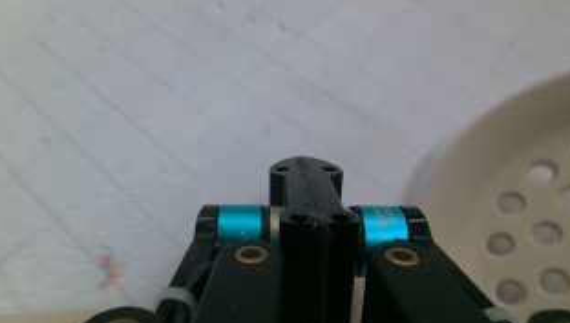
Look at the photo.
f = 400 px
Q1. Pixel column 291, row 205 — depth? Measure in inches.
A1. About 3.1 in

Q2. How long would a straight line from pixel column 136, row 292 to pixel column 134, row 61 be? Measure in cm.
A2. About 9.3 cm

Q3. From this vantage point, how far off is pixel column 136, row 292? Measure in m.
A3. About 0.106 m

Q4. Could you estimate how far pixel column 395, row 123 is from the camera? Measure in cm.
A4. About 15.0 cm

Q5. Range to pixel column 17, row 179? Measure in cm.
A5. About 12.2 cm

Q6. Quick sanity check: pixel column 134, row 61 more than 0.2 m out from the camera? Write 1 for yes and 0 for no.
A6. 0

